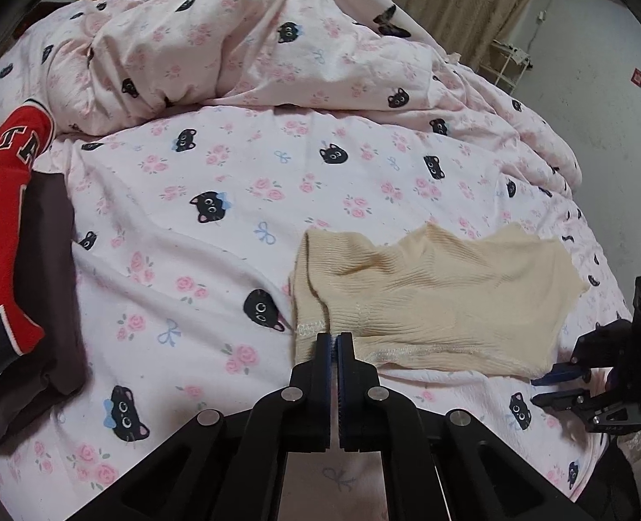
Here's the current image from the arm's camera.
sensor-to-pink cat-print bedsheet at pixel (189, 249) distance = 16 centimetres
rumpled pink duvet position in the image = (250, 49)
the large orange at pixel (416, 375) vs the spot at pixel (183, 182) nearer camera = Large orange not visible
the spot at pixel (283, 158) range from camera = 25 centimetres
